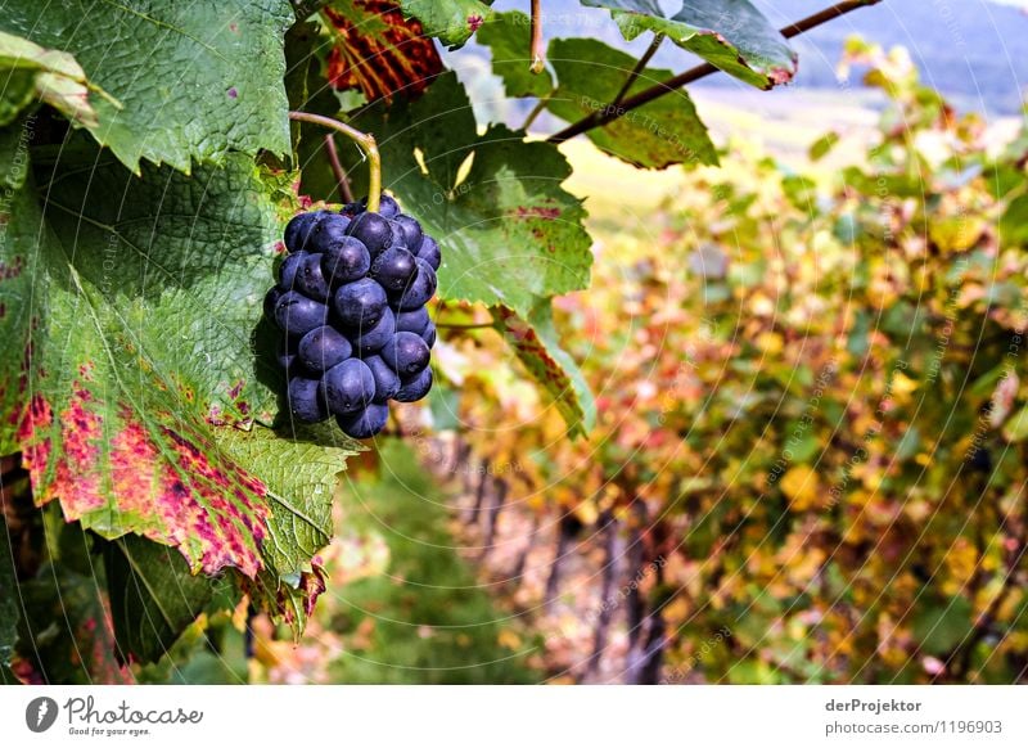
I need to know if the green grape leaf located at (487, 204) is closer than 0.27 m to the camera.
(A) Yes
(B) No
B
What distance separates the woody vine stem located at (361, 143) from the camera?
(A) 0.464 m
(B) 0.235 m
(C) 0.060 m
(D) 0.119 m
A
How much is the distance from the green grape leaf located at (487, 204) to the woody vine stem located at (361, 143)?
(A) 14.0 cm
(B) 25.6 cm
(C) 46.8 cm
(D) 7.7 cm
A
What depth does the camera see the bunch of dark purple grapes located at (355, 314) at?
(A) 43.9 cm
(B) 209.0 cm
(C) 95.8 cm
A
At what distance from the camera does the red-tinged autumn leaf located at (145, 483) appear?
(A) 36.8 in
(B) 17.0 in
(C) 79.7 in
B
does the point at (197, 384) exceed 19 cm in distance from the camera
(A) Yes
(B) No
A
